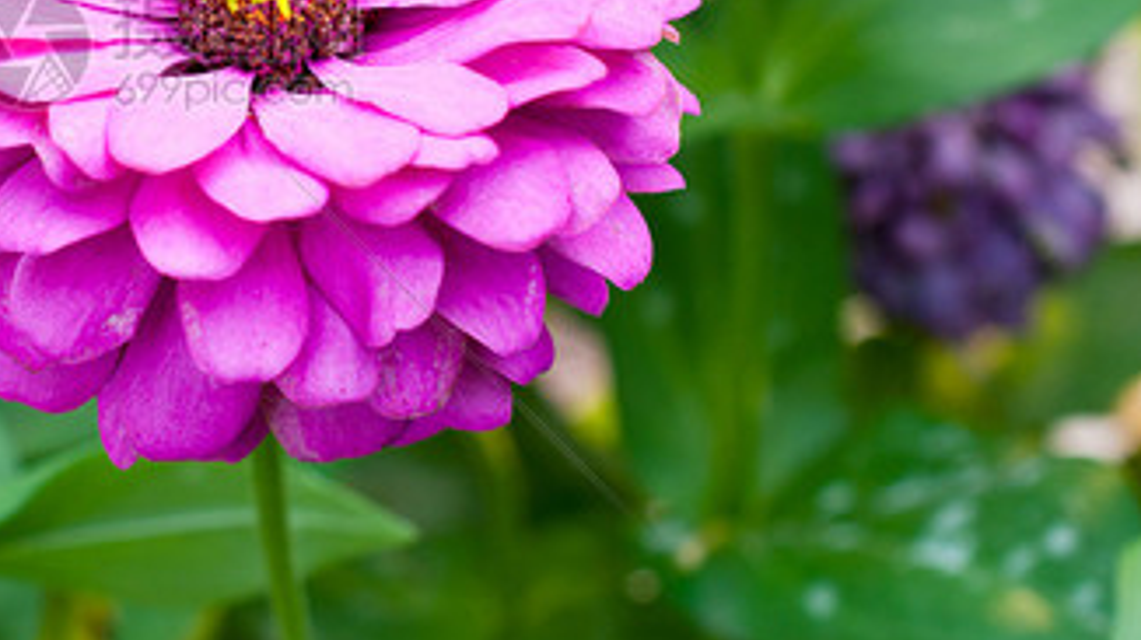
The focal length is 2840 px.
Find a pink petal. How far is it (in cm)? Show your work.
Location: (421, 92)
Opposite edges: (313, 71), (505, 110)
Size in pixels = √((505 − 313)² + (110 − 71)²) = 196 px
True size ≈ 1.6 cm
Distance from the camera = focal length × true size / size in pixels = 2840 × 1.6 / 196 = 23.2 cm
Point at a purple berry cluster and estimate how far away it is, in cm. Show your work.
Location: (978, 204)
Opposite edges: (859, 281), (1114, 120)
Size in pixels = √((1114 − 859)² + (281 − 120)²) = 302 px
True size ≈ 4.4 cm
Distance from the camera = focal length × true size / size in pixels = 2840 × 4.4 / 302 = 41.4 cm
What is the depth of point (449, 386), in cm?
23.9
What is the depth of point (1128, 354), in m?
0.428
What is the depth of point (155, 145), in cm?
23.1
